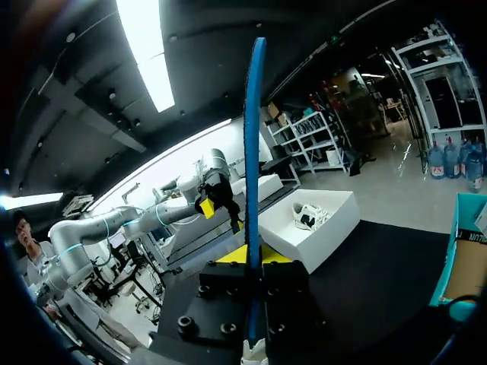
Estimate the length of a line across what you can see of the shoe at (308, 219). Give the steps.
Real span ≈ 11.3 cm
Opposite edges: (307, 229), (312, 204)
Apparent span = sqrt((312 - 307)^2 + (229 - 204)^2) = 25 px
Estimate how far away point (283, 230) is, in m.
0.797
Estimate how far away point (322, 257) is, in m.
0.462
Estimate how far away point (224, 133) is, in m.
4.725
